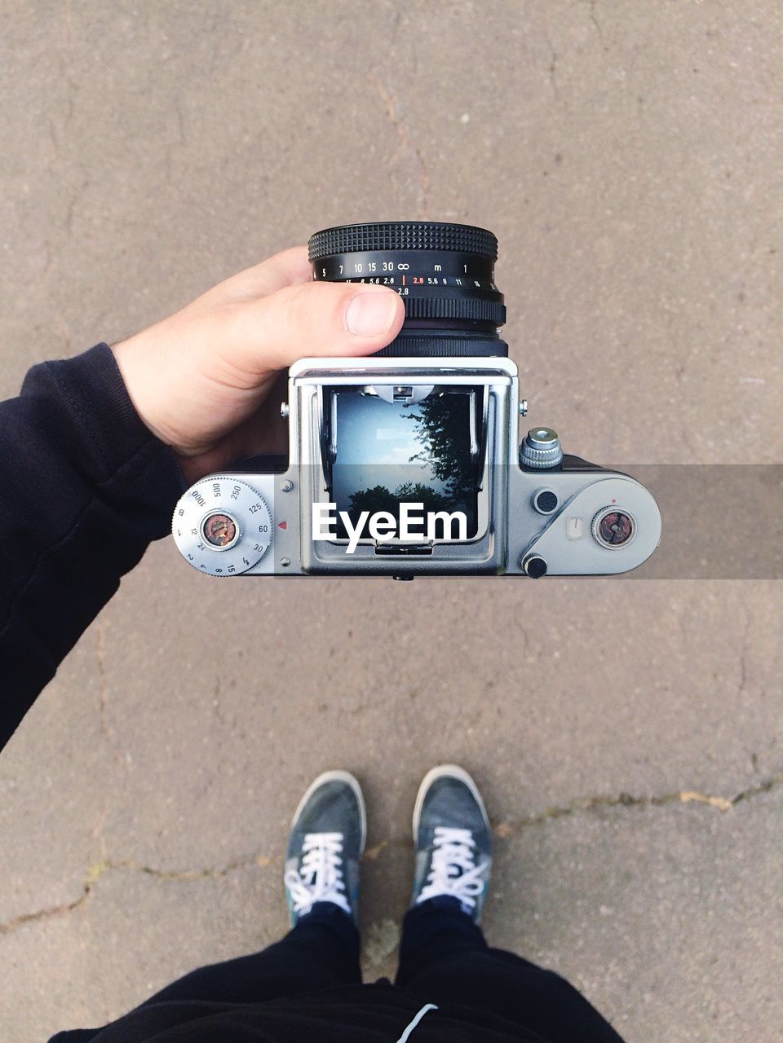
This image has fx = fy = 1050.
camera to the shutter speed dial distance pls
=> Around 34.3 cm.
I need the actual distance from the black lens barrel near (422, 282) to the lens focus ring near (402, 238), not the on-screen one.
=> Around 1.6 cm.
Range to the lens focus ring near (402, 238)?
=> Around 34.2 cm.
